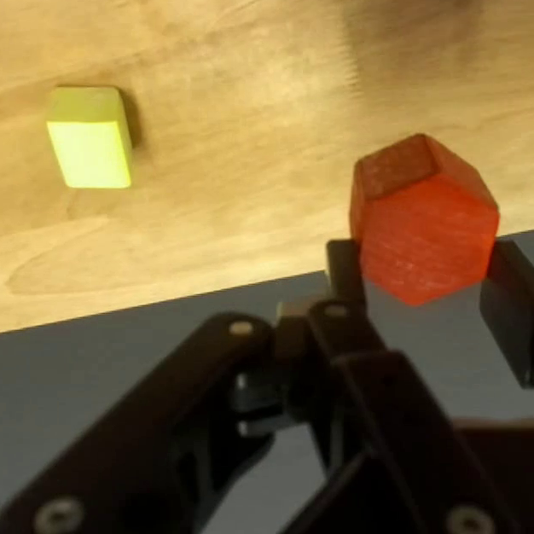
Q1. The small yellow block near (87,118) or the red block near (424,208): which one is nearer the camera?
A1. The red block.

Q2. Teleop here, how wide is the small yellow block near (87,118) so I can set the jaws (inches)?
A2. 1.2 inches.

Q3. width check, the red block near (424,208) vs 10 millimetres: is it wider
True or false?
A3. True.

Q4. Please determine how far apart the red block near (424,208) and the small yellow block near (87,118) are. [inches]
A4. 6.3 inches.

